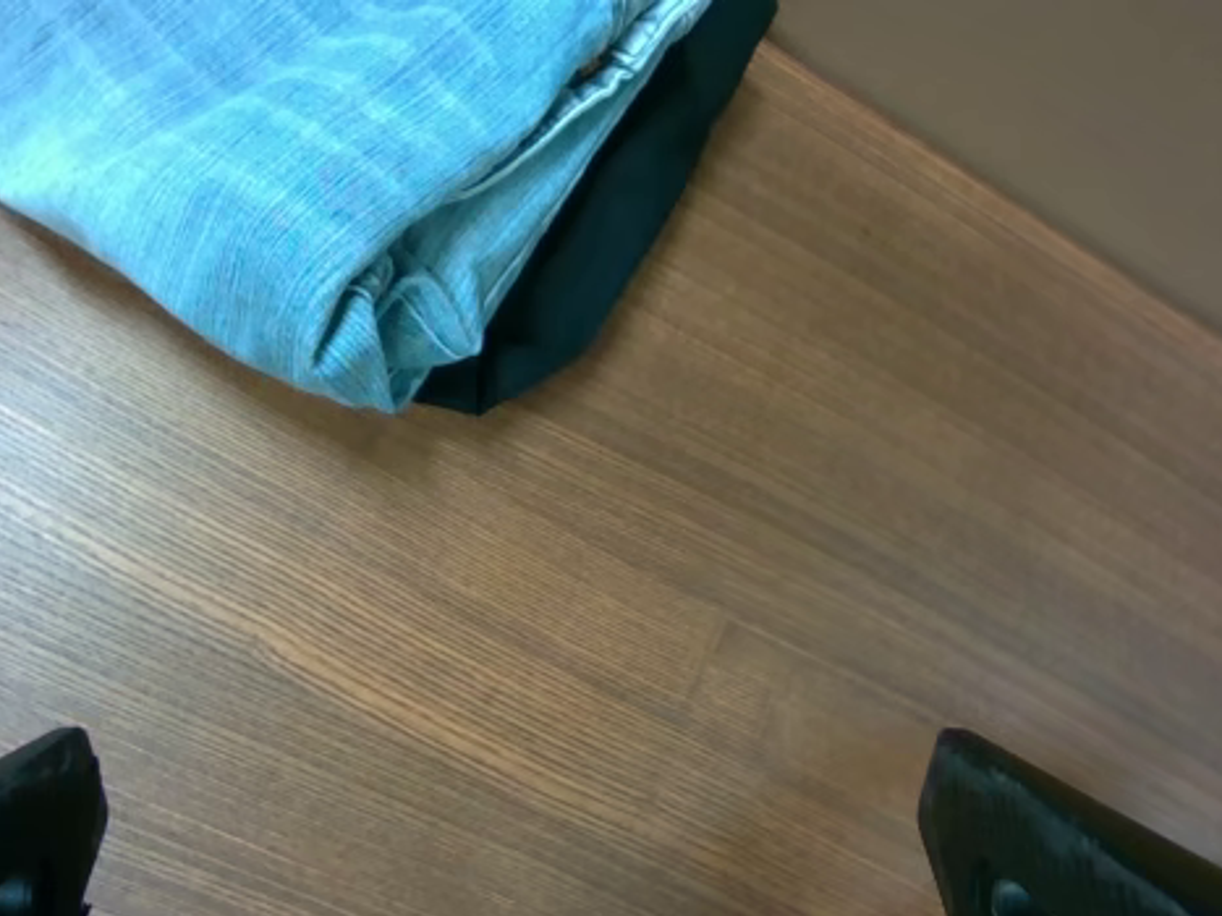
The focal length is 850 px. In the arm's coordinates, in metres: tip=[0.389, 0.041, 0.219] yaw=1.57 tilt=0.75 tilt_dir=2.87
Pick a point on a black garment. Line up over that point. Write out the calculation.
Black garment: pixel (595, 236)
Where the gripper would land: (362, 717)
Gap right in the image ≈ 0.078 m
Gap up in the image ≈ 0.186 m
Image right, in the arm's axes = (cos(yaw), sin(yaw)) = (cos(1.57), sin(1.57)) = (0.001, 1.000)
Image up, in the arm's axes = (-sin(yaw), cos(yaw)) = (-1.000, 0.001)
Move = gap right · image right + gap up · image up = 0.078 · (0.001, 1.000) + 0.186 · (-1.000, 0.001) = (-0.186, 0.078) m
New position = tip + move = (0.389, 0.041) + (-0.186, 0.078) = (0.203, 0.119) m
Distance to move = √((-0.186)² + 0.078²) = 0.202 m
Lined up to begin with (within 0.02 m)? 0.202 ≥ 0.02, so no
